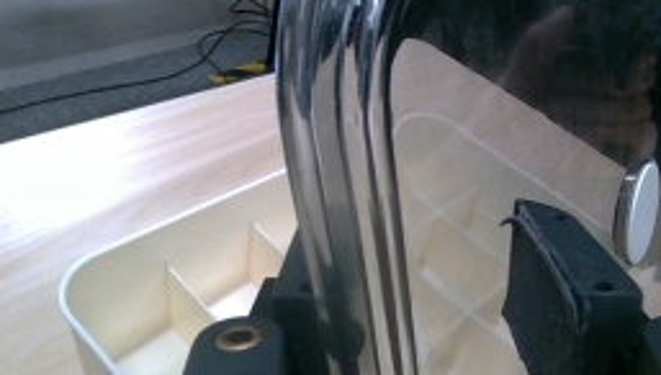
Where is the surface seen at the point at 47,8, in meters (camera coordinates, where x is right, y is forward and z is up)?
(-0.852, 1.796, 0.541)

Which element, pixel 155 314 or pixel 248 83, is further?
pixel 248 83

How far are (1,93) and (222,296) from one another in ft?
4.607

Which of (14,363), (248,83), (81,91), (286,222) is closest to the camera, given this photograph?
(14,363)

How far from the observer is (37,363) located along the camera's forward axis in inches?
11.82

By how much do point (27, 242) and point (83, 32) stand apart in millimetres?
1578

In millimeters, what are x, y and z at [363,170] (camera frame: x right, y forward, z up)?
(4, 71, 2)

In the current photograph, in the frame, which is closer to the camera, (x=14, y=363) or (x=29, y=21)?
(x=14, y=363)

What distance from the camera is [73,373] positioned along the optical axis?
300 mm

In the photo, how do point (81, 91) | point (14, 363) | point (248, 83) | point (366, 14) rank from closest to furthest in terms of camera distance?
point (366, 14), point (14, 363), point (248, 83), point (81, 91)

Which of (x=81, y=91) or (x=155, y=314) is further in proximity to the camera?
(x=81, y=91)

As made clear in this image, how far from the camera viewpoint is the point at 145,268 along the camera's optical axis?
0.291 m

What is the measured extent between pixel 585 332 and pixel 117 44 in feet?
6.085

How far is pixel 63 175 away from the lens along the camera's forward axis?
407mm

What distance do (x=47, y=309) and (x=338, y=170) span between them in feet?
1.011

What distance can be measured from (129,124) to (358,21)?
43.0 centimetres

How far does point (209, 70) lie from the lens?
5.965 feet

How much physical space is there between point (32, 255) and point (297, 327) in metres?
0.324

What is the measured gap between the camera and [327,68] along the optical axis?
6.9 centimetres

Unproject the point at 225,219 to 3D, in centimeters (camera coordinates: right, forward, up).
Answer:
(-5.8, 31.9, -1.8)

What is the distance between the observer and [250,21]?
2.111m

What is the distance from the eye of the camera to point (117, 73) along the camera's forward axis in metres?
1.684

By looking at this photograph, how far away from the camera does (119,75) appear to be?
5.509 feet
